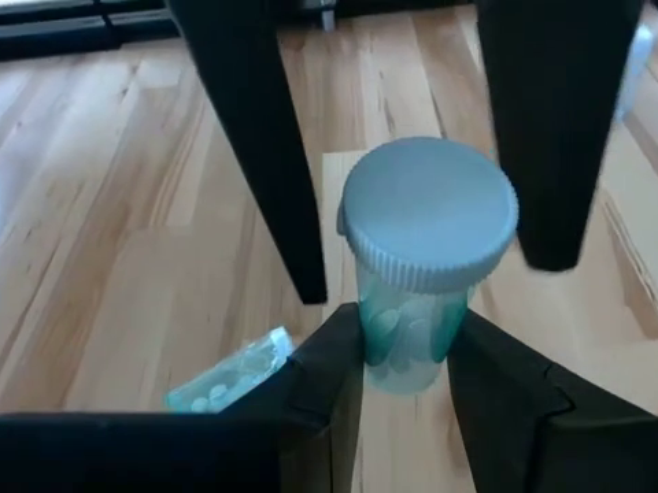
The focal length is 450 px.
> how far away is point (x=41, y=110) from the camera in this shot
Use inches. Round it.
Its depth is about 16 inches.
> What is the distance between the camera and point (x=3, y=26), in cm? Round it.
49 centimeters.
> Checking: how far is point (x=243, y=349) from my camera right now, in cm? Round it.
It's roughly 24 centimeters from the lens.
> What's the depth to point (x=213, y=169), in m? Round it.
It's roughly 0.33 meters from the lens.
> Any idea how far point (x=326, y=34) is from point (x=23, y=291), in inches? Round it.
13 inches
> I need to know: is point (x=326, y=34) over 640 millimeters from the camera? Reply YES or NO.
NO.
